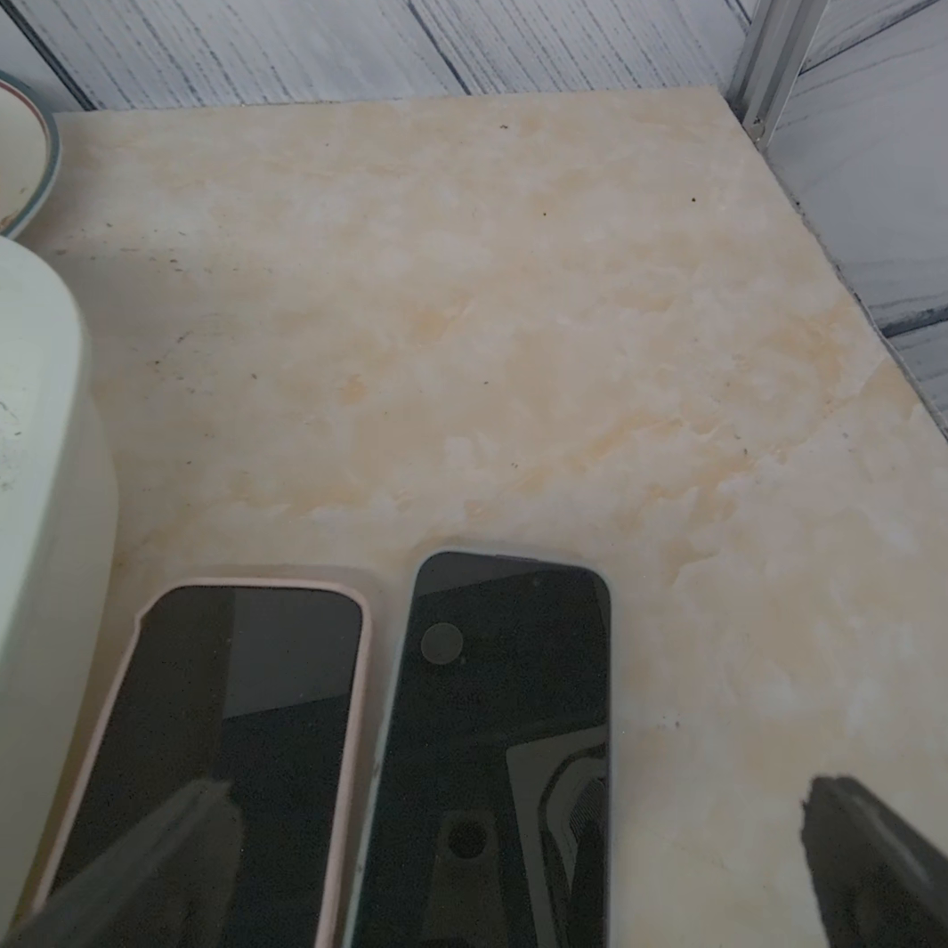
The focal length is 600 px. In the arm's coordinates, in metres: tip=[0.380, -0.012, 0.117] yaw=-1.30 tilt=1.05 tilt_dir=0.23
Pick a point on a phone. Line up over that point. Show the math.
Phone: at (484, 861)
Spot straight below the gripper: (501, 819)
Error right in the image ≈ -0.004 m
Error up in the image ≈ -0.009 m
Image right, in the arm's axes = (cos(yaw), sin(yaw)) = (cos(-1.30), sin(-1.30)) = (0.267, -0.964)
Image up, in the arm's axes = (-sin(yaw), cos(yaw)) = (0.964, 0.267)
Move = error right * image right + error up * image up = -0.004 * (0.267, -0.964) + (-0.009) * (0.964, 0.267) = (-0.010, 0.001) m
New position = tip + move = (0.380, -0.012) + (-0.010, 0.001) = (0.370, -0.011) m
Distance to move = sqrt((-0.010)^2 + 0.001^2) = 0.010 m
Already lined up (within 0.02 m)? 0.010 < 0.02, so yes
